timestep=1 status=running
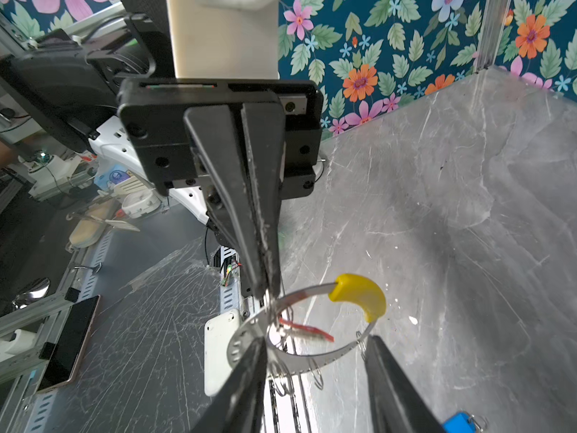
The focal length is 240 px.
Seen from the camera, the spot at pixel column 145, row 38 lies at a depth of 7.2 inches.
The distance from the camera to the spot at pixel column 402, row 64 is 25.3 inches.
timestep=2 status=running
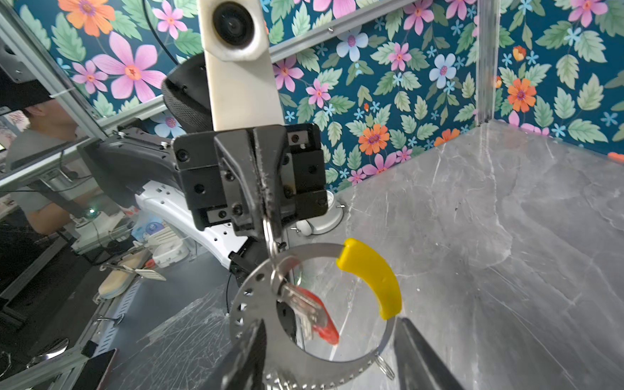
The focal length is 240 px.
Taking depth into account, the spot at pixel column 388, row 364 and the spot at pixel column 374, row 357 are 2.3 inches apart.
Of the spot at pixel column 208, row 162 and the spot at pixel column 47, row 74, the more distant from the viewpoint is the spot at pixel column 47, row 74.
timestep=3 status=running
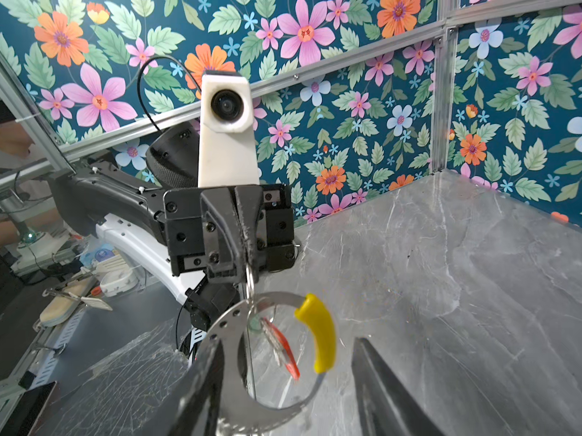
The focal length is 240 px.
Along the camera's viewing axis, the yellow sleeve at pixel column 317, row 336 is 4.6 inches out.
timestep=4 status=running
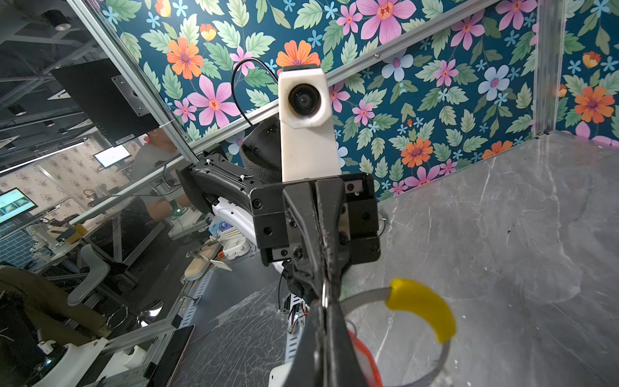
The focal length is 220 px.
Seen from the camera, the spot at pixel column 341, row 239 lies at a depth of 6.2 inches.
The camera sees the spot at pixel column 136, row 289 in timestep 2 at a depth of 28.8 inches.
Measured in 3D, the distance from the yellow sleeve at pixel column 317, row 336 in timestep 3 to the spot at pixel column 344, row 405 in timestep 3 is 2.0 inches.
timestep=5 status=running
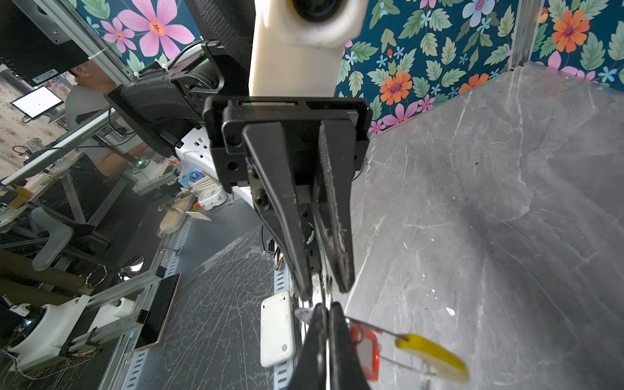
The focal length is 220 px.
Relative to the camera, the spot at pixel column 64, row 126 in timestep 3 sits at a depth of 21.6 inches.
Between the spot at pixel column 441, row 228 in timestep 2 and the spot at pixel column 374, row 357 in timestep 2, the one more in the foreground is the spot at pixel column 374, row 357 in timestep 2.
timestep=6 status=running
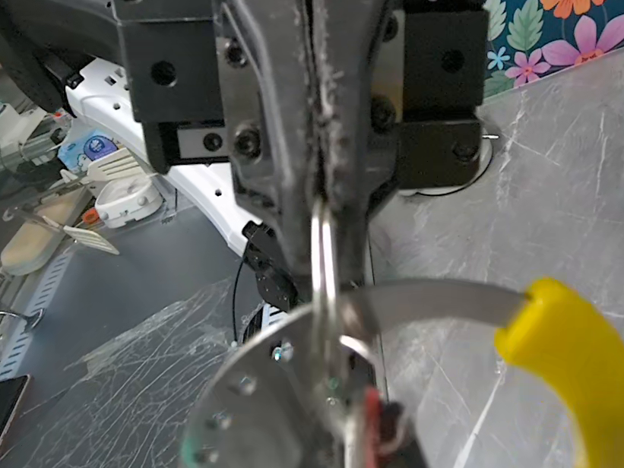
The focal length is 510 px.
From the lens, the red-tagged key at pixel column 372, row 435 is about 3.4 inches away.
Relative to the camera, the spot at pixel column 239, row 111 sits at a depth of 5.2 inches.
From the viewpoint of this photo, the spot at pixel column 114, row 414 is 22.9 inches away.
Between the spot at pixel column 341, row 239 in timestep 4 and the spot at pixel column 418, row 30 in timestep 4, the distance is 23.7 inches.
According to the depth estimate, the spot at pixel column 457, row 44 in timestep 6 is 5.5 inches from the camera.
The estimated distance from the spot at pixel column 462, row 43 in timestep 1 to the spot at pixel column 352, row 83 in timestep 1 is 13.2 inches.
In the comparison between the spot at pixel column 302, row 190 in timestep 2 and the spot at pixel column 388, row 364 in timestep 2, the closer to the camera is the spot at pixel column 388, row 364 in timestep 2.
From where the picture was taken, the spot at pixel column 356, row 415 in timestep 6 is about 3.5 inches away.
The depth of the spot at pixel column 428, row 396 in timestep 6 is 17.6 inches.
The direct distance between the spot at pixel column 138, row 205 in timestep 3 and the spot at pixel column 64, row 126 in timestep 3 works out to 16.8 inches.
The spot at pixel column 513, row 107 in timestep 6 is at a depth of 24.3 inches.
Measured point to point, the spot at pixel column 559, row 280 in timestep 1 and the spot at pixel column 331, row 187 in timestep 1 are 16.3 inches apart.
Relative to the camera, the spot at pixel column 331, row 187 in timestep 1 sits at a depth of 22.4 inches.
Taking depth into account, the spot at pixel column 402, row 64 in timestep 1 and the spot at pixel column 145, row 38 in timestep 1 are 27.0 inches apart.
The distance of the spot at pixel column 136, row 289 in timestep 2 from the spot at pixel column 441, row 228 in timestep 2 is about 33.0 inches.
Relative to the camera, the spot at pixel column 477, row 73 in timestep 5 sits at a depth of 27.8 inches.
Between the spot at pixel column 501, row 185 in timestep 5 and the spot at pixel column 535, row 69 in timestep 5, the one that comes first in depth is the spot at pixel column 501, row 185 in timestep 5.
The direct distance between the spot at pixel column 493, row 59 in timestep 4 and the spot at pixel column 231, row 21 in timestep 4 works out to 27.8 inches.
